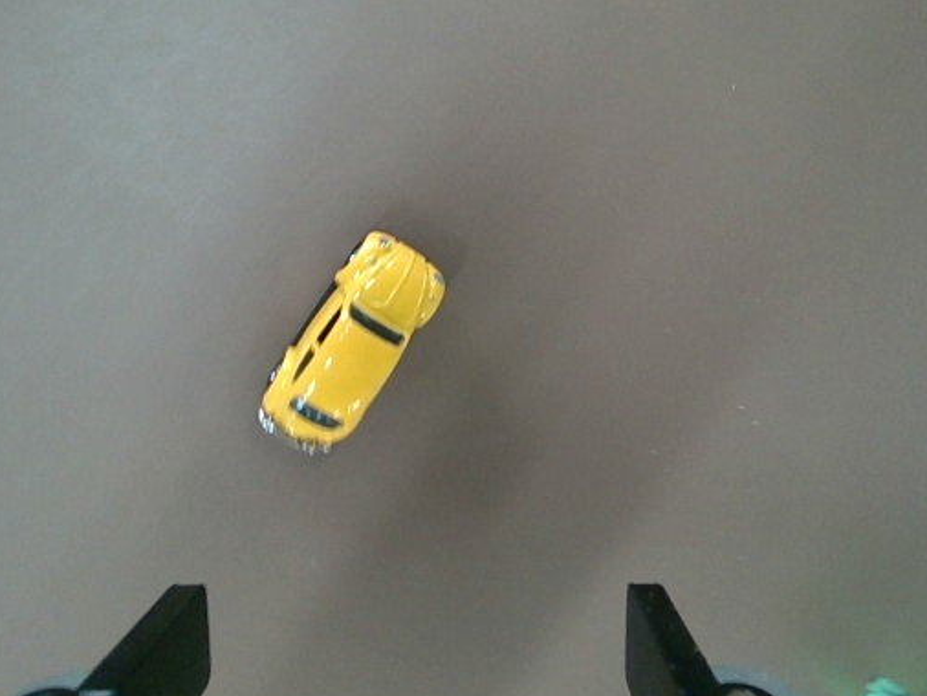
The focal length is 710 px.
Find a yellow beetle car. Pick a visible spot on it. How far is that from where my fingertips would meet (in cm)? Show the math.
Where the fingertips would meet: at (419, 597), depth ≈ 16.4 cm
Yellow beetle car: at (387, 292), depth ≈ 32.8 cm
Ahead = object depth − fingertip depth = 32.8 − 16.4 = 16.4 cm
Right of the fingertips ≈ -2.5 cm
Down from the fingertips ≈ -7.9 cm
Straight-line distance = √(ahead² + right² + down²) = √(16.4² + (-2.5)² + (-7.9)²) = 18.4 cm
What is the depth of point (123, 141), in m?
0.306
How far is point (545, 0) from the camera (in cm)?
34.0
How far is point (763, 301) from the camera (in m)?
0.412
